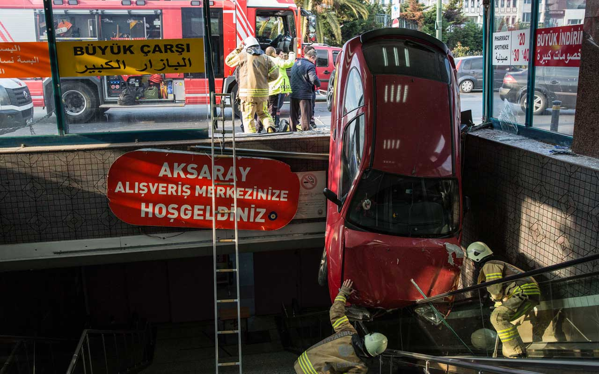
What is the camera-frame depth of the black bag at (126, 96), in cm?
854.7
